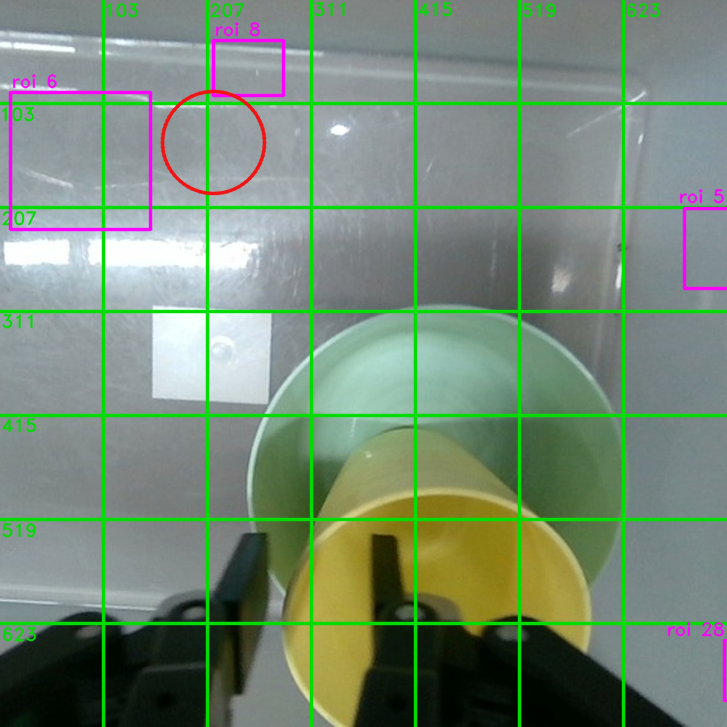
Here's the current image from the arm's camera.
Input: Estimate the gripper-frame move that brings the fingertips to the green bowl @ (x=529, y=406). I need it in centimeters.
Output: right 7.7 centimetres; up 4.3 centimetres; forward 6.1 centimetres
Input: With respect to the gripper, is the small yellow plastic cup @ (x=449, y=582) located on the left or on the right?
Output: right
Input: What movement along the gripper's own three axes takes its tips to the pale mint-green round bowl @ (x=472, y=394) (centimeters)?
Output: right 5.6 centimetres; up 4.7 centimetres; forward 6.8 centimetres
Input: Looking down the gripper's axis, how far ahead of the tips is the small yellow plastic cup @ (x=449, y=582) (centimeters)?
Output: 5.1 centimetres
